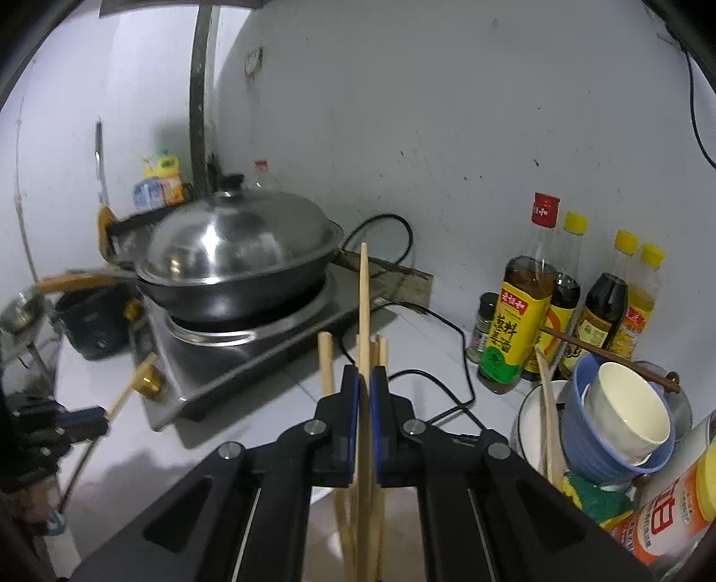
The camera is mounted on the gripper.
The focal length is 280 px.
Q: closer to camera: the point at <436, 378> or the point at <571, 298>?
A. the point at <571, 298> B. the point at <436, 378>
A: A
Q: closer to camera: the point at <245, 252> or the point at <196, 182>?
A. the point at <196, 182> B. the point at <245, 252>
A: B
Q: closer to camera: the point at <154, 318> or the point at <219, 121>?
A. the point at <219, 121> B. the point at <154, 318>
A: B
